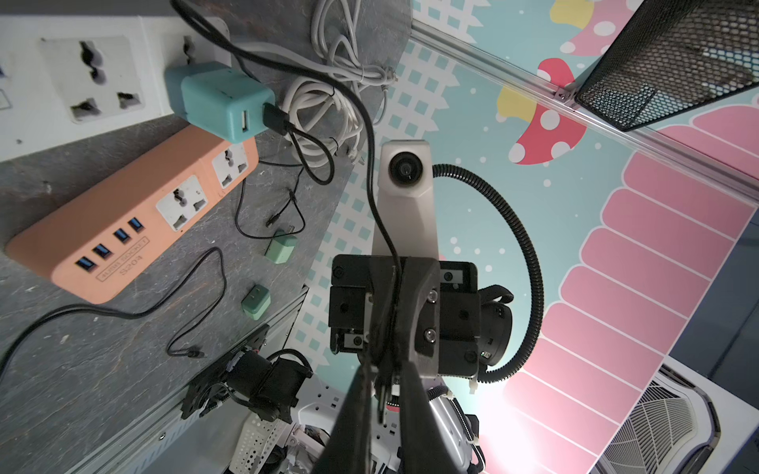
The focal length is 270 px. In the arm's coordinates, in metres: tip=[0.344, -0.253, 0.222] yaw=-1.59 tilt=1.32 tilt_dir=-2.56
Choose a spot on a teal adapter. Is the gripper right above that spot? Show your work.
Teal adapter: pixel (222, 102)
Going straight down, the gripper lands: left of the picture
Error right in the picture ≈ 0.077 m
Error up in the picture ≈ -0.032 m
Picture right, in the arm's axes = (cos(yaw), sin(yaw)) = (cos(-1.59), sin(-1.59)) = (-0.019, -1.000)
Picture up, in the arm's axes = (-sin(yaw), cos(yaw)) = (1.000, -0.019)
Move = error right × picture right + error up × picture up = 0.077 × (-0.019, -1.000) + (-0.032) × (1.000, -0.019) = (-0.033, -0.076) m
New position = tip + move = (0.344, -0.253) + (-0.033, -0.076) = (0.311, -0.329) m
Length of the move = √((-0.033)² + (-0.076)²) = 0.083 m
Lined up (within 0.02 m)? 0.083 ≥ 0.02, so no
